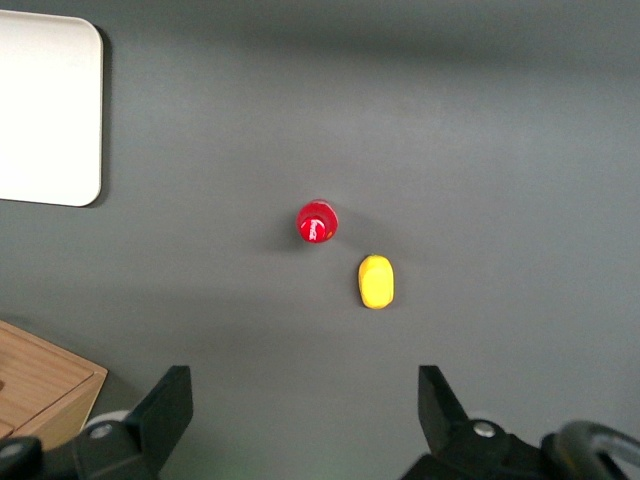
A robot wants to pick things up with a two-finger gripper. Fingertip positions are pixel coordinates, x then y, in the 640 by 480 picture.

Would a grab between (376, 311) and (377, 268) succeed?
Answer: No

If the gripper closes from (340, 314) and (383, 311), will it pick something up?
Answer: No

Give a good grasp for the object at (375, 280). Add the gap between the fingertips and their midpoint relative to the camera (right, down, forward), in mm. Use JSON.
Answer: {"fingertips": [[351, 282], [397, 277]], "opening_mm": 70, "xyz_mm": [75, 60, 582]}

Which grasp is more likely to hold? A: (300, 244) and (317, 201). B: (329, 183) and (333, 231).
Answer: A

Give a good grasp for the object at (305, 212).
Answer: [[314, 259], [315, 190]]

